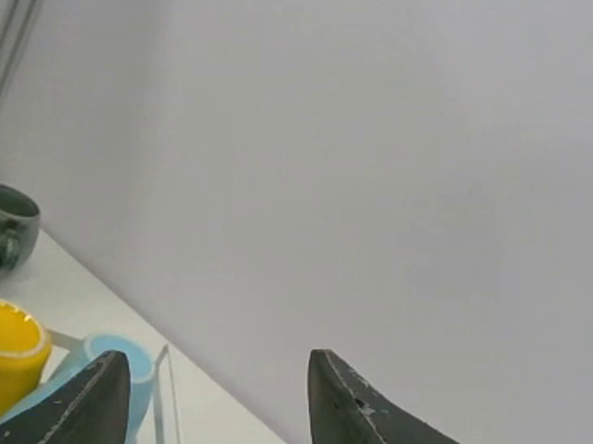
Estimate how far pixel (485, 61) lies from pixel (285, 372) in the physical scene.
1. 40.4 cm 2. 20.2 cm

1. 40.4 cm

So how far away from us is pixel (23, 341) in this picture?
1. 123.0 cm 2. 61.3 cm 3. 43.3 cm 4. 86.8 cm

3. 43.3 cm

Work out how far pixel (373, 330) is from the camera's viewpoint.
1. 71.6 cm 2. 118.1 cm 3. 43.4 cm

1. 71.6 cm

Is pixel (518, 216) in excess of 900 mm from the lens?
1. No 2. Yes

1. No

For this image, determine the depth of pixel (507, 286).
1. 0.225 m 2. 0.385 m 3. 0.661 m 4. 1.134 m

3. 0.661 m

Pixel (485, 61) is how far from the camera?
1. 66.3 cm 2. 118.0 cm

1. 66.3 cm

